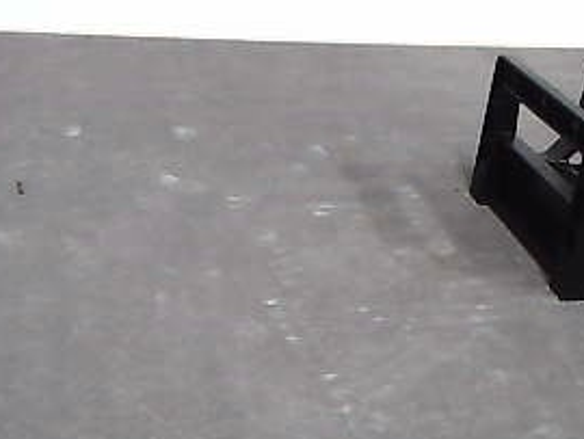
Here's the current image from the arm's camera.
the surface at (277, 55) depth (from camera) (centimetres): 76
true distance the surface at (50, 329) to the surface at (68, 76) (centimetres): 32
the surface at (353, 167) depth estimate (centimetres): 57
